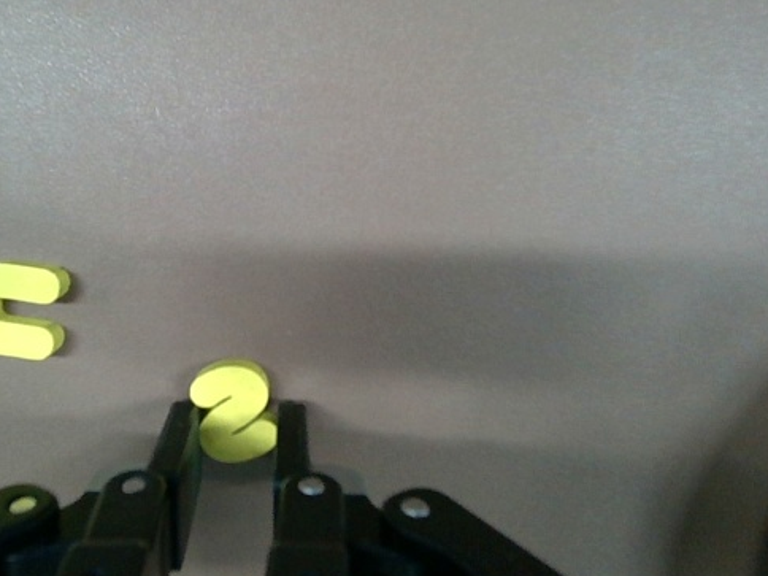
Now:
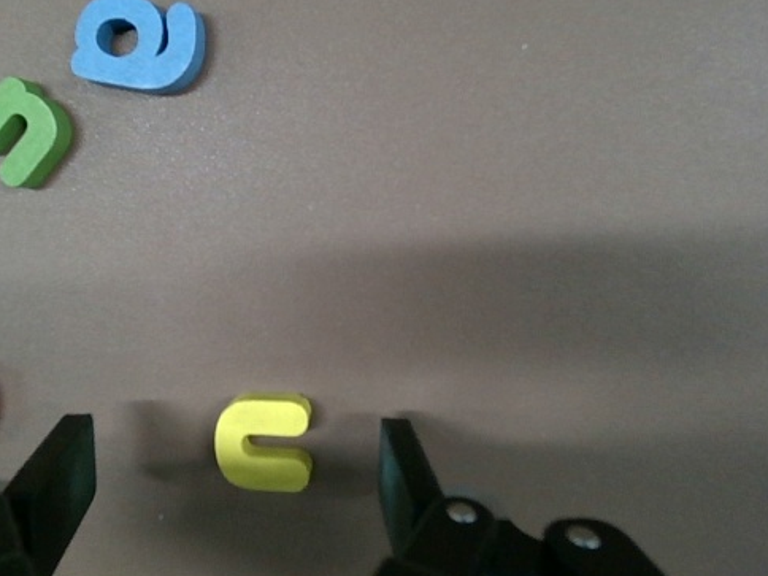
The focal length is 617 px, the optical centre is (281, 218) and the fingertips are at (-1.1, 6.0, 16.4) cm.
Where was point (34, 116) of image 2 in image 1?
out of view
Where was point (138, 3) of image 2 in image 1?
out of view
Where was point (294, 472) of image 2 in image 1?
[40, 340]
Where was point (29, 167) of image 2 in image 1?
out of view
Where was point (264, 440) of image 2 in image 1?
[14, 306]
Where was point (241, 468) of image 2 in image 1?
out of view
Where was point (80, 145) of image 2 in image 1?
out of view
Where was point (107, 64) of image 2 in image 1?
out of view
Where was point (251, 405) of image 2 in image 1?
[5, 268]
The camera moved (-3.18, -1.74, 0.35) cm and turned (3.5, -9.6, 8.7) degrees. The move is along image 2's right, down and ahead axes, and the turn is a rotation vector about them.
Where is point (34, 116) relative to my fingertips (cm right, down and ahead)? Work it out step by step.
Match in image 1: out of view, so can't triangulate
Depth ≈ 16.4 cm
Right of the camera = (x - centre x) * depth / focal length = (34 - 281) * 16.4 / 617 = -6.6 cm
Down from the camera = (y - centre y) * depth / focal length = (116 - 218) * 16.4 / 617 = -2.7 cm
From the fingertips = (right, down, depth) - fingertips = (-6.6, -2.7, 16.4) - (-1.1, 6.0, 16.4) = (-5.5, -8.7, 0.0) cm
Is that point where the fingertips would close? no
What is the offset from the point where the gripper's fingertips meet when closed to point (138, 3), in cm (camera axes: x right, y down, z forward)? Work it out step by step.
Match in image 1: out of view, so can't triangulate
Depth ≈ 15.7 cm
Right of the camera = (x - centre x) * depth / focal length = (138 - 281) * 15.7 / 617 = -3.6 cm
Down from the camera = (y - centre y) * depth / focal length = (3 - 218) * 15.7 / 617 = -5.5 cm
From the fingertips = (right, down, depth) - fingertips = (-3.6, -5.5, 15.7) - (-1.1, 6.0, 16.4) = (-2.5, -11.5, -0.7) cm
Is that point where the fingertips would close? no
